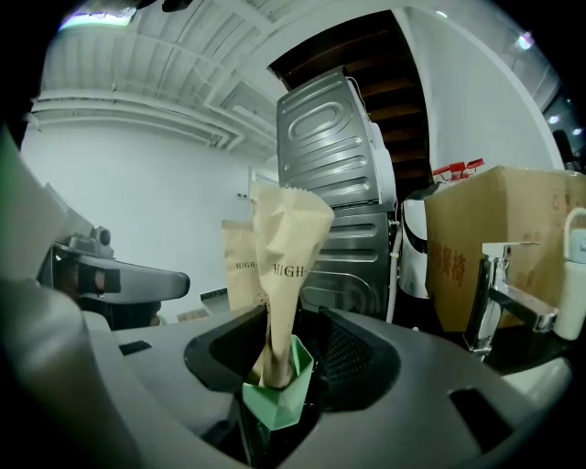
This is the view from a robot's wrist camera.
> I'd like the distance from the camera to the surface at column 335, row 292.
The depth is 552 mm.
> Where along the depth axis is the surface at column 346, row 173, counting from the camera?
500 mm, roughly.
> Estimate the distance from the camera to the surface at column 391, row 201.
486 mm from the camera.
